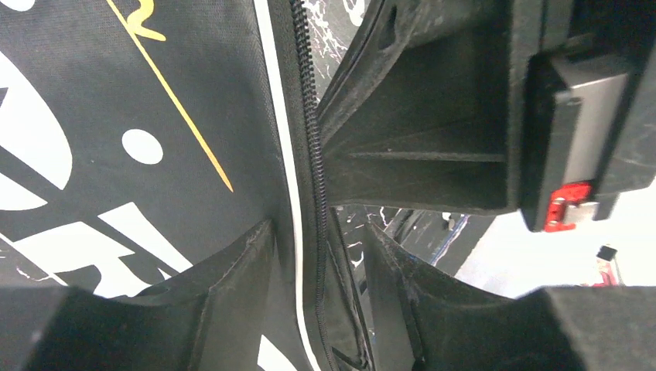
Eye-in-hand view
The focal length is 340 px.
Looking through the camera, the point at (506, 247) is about 501 mm away.
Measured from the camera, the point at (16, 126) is 186 mm away.
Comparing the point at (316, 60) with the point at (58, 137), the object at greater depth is the point at (316, 60).
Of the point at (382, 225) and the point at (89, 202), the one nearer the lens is the point at (89, 202).
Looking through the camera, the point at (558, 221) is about 88 mm away.
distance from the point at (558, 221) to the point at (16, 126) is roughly 258 mm
